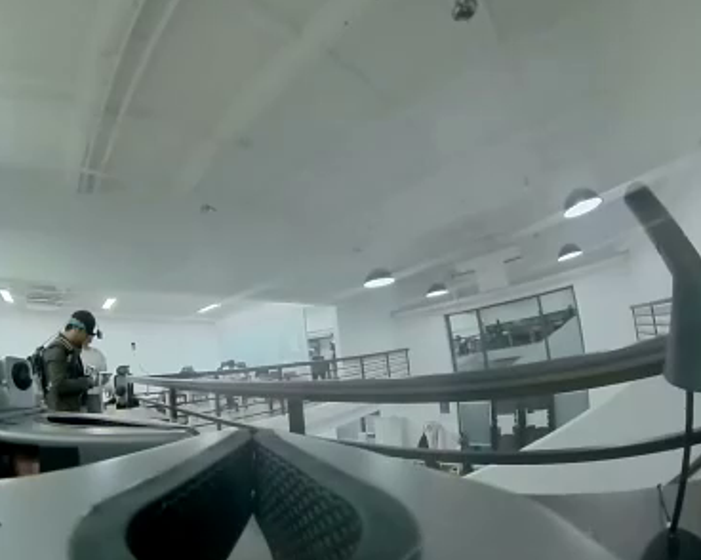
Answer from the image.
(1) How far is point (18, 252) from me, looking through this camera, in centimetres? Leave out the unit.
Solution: 211.7
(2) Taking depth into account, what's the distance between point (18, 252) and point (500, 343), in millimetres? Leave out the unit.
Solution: 9475
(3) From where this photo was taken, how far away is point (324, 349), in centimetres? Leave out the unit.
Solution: 607.1
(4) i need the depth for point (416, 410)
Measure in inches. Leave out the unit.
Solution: 296.1
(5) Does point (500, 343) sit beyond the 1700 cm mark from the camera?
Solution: no
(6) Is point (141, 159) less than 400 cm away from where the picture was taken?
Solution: yes
